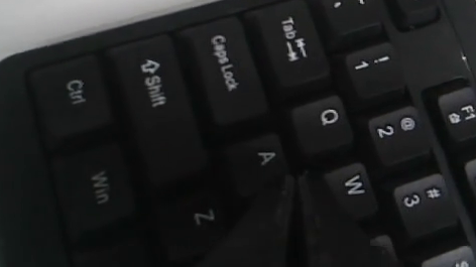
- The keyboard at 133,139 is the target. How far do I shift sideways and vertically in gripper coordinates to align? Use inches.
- left 1.6 in and up 0.8 in
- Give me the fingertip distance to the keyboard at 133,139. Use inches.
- 1.8 in
